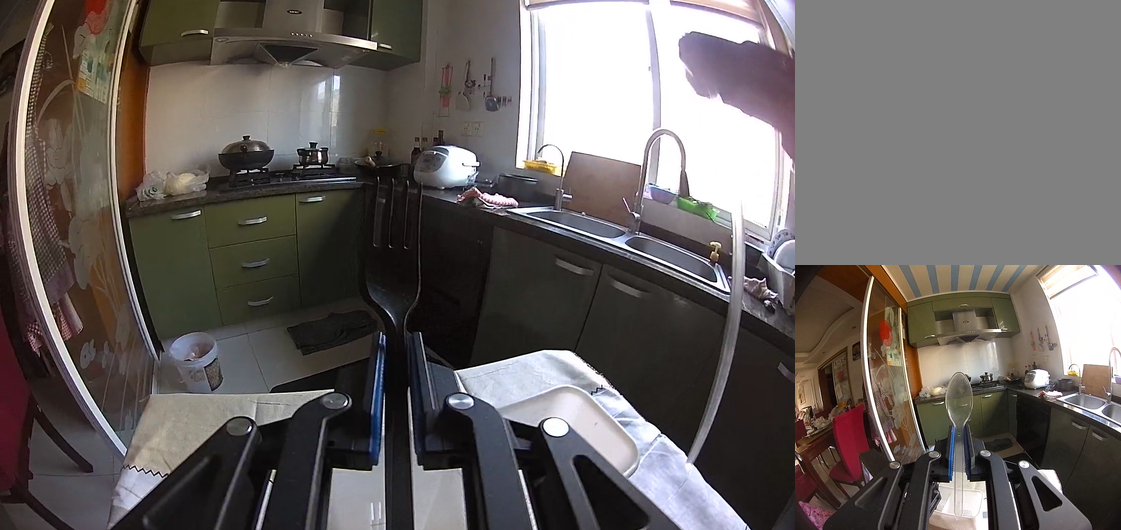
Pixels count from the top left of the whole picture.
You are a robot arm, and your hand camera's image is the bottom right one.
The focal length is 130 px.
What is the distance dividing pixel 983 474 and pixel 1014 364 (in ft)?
7.747

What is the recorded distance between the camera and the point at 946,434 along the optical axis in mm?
1773

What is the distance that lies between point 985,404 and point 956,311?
1.492 metres

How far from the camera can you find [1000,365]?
6.912 feet

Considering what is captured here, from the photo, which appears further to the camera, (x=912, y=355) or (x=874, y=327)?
(x=912, y=355)

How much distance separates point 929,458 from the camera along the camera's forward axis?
6.8 cm

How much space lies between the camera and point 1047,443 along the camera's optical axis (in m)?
0.834

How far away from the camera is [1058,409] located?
684 millimetres

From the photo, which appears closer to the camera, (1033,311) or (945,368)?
(1033,311)

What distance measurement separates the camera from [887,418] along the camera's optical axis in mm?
935

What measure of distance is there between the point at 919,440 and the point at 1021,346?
2157 millimetres

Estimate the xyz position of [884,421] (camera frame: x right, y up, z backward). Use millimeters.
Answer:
(-577, -177, -870)

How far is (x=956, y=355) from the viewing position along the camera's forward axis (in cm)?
206.2

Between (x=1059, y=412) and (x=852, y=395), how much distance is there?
3466mm

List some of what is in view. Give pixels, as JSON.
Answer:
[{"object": "clear plastic spoon", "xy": [959, 400]}]

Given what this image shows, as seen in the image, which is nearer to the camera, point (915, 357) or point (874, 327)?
point (874, 327)

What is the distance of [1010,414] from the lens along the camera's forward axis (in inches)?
64.35

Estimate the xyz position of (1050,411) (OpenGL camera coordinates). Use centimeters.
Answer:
(73.3, -8.7, -77.8)
